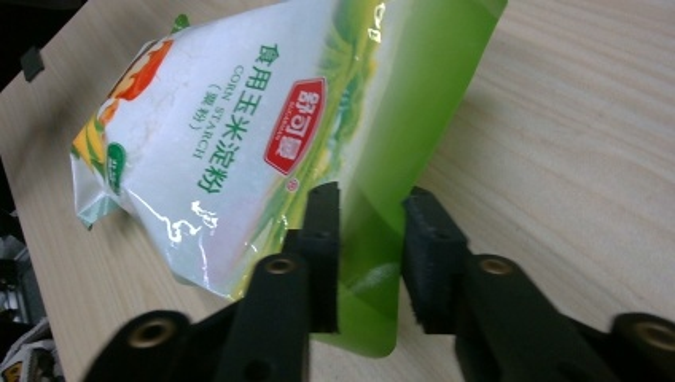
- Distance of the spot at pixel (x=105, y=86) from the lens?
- It's 28.2 cm away.
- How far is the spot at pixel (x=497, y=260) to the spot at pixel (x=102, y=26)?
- I get 38.8 cm.
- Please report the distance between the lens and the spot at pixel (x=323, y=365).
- The depth is 14.8 cm.
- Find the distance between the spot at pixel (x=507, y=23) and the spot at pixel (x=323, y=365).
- Just about 18.4 cm.
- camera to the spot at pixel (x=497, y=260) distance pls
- That's 7.2 cm.
